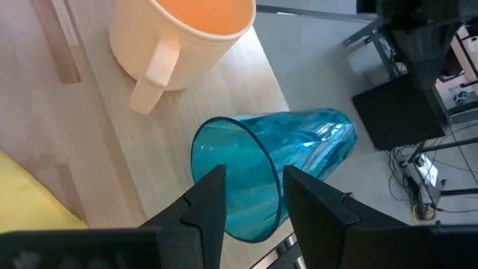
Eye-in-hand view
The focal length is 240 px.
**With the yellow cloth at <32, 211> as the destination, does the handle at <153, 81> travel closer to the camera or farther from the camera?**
farther

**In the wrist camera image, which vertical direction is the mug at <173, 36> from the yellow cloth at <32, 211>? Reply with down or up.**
up

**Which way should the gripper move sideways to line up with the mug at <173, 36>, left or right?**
left

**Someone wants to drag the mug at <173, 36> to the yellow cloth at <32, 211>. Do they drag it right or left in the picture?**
left

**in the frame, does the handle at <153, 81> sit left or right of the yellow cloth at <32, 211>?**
right

